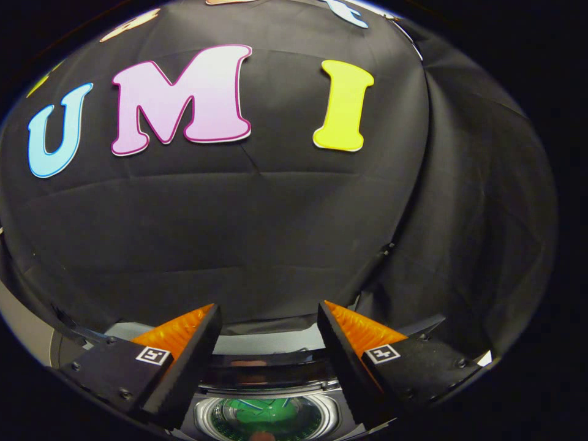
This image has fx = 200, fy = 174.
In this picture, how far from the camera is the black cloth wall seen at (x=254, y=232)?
56.8 cm

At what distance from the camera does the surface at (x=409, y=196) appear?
66.1 cm

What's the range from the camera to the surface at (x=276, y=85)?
35.9 cm

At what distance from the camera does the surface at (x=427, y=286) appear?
59.4 cm

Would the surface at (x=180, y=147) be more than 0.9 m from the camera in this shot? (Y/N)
N

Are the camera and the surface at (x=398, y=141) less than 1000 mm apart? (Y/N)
Y

